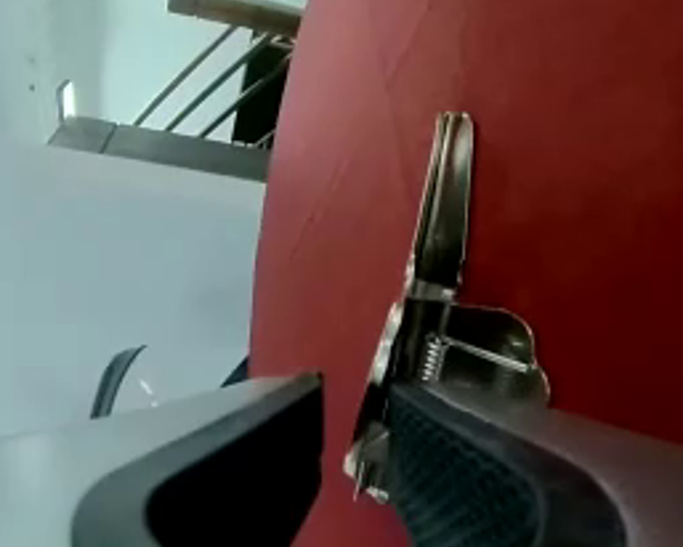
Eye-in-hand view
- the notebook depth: Not in view.
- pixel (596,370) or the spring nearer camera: Pixel (596,370).
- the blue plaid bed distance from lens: Blue plaid bed not visible.
